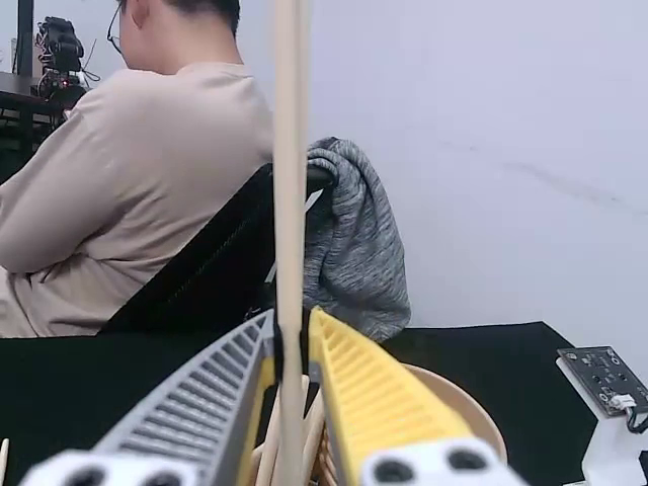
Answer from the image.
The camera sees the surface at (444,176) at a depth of 93.6 cm.
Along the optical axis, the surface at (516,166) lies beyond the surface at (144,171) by 29.0 cm.
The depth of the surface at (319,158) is 53.8 cm.
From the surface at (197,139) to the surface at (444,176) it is 56.0 cm.
